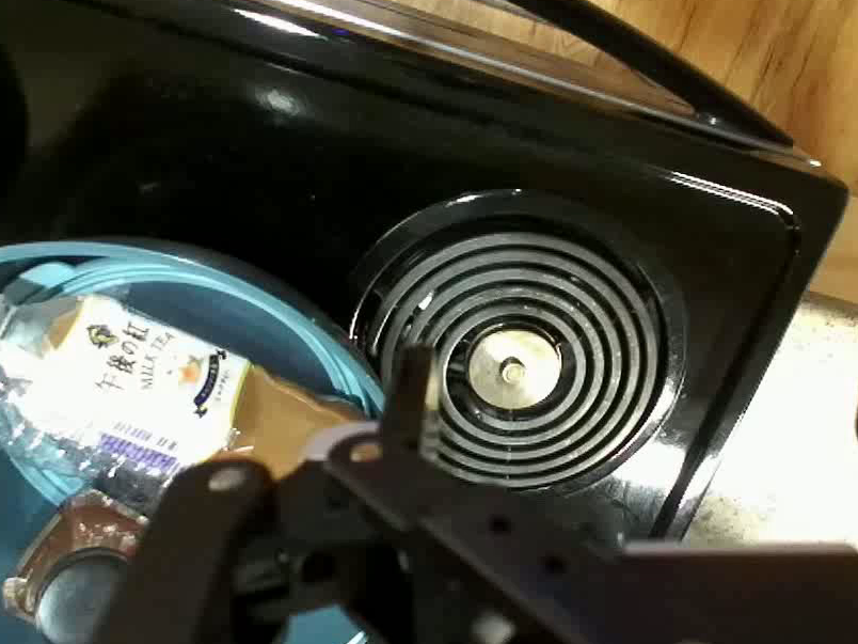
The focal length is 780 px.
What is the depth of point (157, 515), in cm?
10.1
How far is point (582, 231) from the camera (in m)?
0.480
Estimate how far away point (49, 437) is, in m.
0.398
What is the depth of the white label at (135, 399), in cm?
38.7
